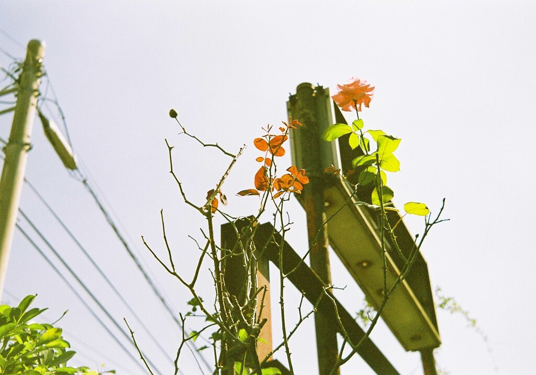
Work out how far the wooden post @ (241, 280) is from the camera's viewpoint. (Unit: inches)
It's roughly 65.9 inches from the lens.

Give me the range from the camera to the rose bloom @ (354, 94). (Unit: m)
Its depth is about 1.447 metres.

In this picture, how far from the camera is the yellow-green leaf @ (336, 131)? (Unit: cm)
It's about 139.2 centimetres away.

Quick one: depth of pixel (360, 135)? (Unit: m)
1.395 metres from the camera.

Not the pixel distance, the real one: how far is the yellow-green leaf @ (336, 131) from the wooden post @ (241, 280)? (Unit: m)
approx 0.470 metres

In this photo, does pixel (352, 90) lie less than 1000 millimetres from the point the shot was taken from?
No

